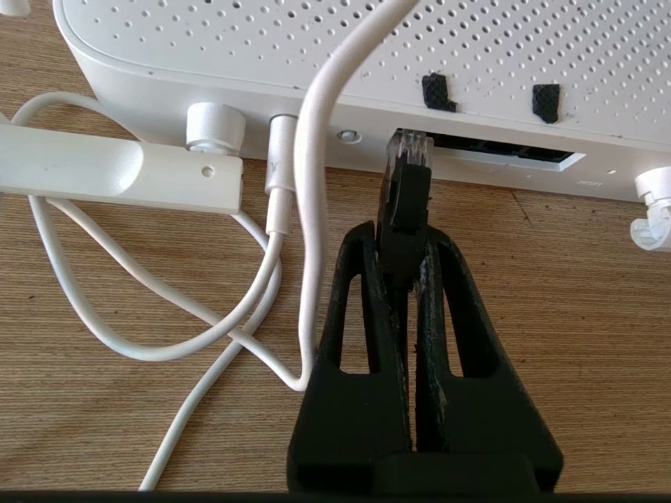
How far does the camera sit from the spot at (26, 262)? Answer in a sentence.
=> The depth is 5.7 inches.
What distance separates the spot at (251, 447) from the camera? Tell me briefly.
=> Estimated at 5.5 inches.
Check which of the spot at (265, 42) and the spot at (669, 77) is farther from the camera. Tell me briefly.
=> Looks like the spot at (669, 77).
The spot at (503, 286) — depth? Answer in a sentence.
=> I'd say 6.7 inches.
Where along the depth axis is the spot at (23, 303), counting from the camera? Answer in a sentence.
=> It's 5.6 inches away.
Find the distance between the spot at (12, 341) and the camera. Tell me briefly.
=> Approximately 5.5 inches.
Work out how far the spot at (12, 341) is from the spot at (265, 42). Tell me briefly.
=> Best guess: 4.6 inches.
